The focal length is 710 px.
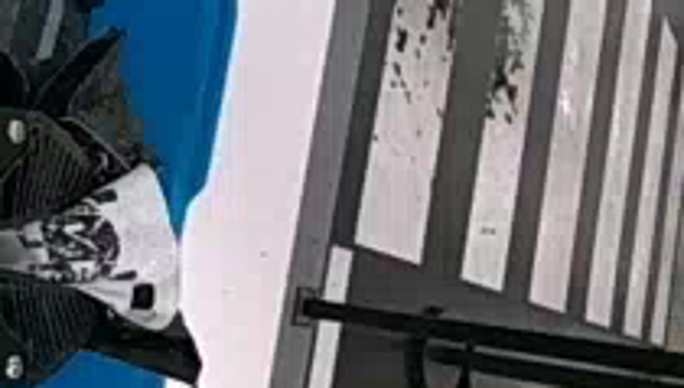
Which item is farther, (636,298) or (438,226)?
(636,298)

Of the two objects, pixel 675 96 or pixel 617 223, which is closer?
pixel 617 223

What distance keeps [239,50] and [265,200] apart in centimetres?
10.9

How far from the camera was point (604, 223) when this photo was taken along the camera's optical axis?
4.133 meters

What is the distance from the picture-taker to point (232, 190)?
19.60 inches

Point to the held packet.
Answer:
(128, 249)

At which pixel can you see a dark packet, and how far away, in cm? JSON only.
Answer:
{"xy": [8, 4], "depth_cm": 31.3}

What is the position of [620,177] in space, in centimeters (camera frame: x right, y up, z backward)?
(170.1, 9.3, -438.6)

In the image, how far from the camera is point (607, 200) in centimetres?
418.7

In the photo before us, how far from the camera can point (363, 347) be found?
2.063m

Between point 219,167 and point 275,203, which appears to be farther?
point 275,203

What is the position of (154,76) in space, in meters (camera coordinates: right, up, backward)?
(-0.101, 0.062, -0.381)

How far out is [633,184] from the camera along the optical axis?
466.0 cm

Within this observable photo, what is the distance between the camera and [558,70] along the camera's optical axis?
3.327 metres

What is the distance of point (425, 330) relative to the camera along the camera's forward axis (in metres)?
1.617

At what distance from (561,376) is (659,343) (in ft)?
13.702

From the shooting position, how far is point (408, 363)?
2.296 metres

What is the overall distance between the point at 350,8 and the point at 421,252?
2.731 ft

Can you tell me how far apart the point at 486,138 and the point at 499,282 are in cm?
61.6
